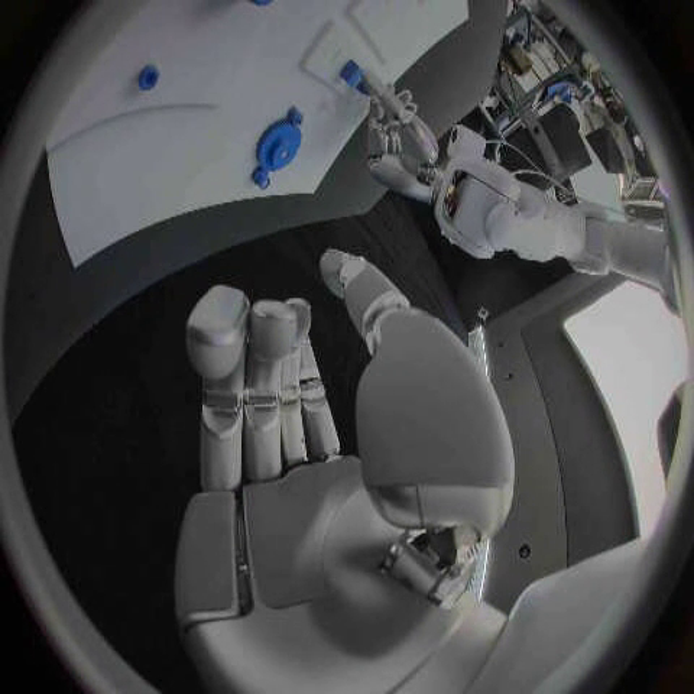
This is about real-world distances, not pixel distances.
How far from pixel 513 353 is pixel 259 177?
3.115 metres

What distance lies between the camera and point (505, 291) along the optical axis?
7.798 ft

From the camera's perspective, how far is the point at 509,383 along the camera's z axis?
76.01 inches

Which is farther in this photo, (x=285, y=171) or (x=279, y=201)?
(x=279, y=201)

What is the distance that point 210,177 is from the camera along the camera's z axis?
0.153m

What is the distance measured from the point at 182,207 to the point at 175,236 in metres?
0.040

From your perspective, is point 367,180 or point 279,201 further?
point 367,180

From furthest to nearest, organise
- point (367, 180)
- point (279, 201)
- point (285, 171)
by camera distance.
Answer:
point (367, 180)
point (279, 201)
point (285, 171)

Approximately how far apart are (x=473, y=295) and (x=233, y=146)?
338.8cm

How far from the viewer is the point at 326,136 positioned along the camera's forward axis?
0.230 metres

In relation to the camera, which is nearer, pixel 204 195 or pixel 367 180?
pixel 204 195

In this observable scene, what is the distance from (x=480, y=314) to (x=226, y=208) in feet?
11.733

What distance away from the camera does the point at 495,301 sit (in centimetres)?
253.7

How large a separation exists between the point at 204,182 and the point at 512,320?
3.549 meters

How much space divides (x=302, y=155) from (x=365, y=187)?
0.335m

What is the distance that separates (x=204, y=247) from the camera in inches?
9.41

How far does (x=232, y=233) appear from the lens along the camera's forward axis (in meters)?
0.269

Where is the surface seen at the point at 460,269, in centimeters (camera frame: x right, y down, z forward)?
(179.0, -92.8, 252.2)

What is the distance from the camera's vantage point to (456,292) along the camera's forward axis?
9.017 ft

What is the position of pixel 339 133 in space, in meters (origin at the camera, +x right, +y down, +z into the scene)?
(-0.004, -0.273, 0.241)

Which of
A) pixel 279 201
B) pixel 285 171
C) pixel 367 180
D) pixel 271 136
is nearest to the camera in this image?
pixel 271 136

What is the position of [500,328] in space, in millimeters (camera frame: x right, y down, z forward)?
(2490, -222, 2435)

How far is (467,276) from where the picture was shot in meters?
2.530
